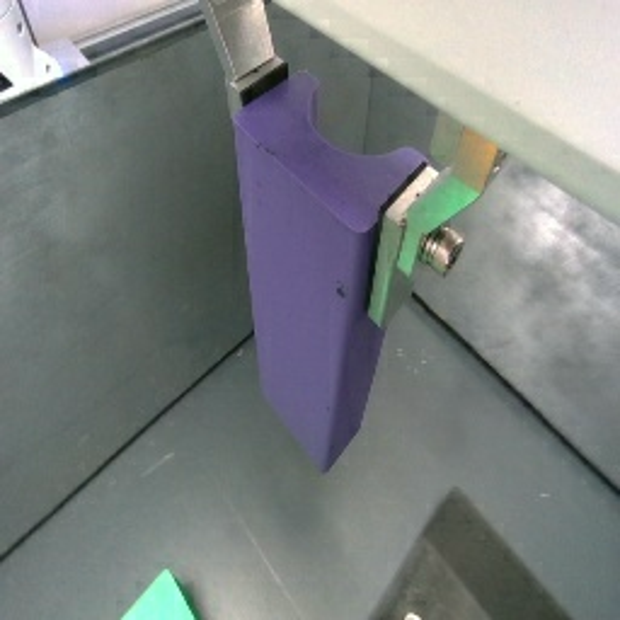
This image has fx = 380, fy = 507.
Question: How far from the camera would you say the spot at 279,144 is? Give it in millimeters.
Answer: The spot at 279,144 sits about 127 millimeters away.

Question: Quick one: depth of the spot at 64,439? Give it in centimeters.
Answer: 29.5 centimeters, roughly.

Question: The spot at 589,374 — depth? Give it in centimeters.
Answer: Roughly 33.5 centimeters.

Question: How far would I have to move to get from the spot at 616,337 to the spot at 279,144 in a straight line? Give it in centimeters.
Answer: roughly 35.2 centimeters

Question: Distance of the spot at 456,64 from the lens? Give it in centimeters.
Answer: I'd say 6.6 centimeters.

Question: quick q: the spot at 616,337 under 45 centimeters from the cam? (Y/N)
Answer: Y

